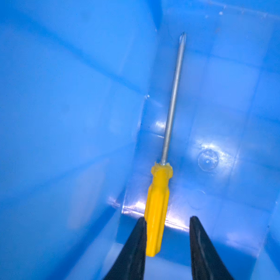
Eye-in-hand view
**Question:** how far in front of the tool tip is the screwdriver at column 157, row 208, along the approach
**Answer:** ~2.9 centimeters

